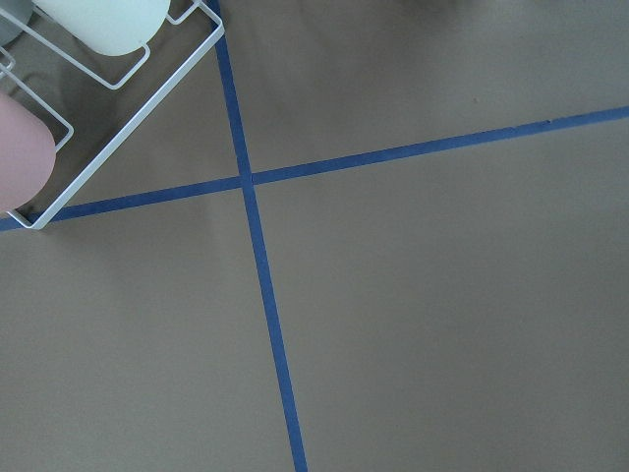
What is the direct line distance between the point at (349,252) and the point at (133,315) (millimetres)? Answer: Around 182 mm.
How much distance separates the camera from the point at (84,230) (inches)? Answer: Around 14.5 in.
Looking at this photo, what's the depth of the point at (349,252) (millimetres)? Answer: Around 380 mm.
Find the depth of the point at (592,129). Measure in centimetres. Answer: Around 39.6 cm.
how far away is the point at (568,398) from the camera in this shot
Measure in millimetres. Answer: Around 385 mm.
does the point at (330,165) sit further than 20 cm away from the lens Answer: Yes.
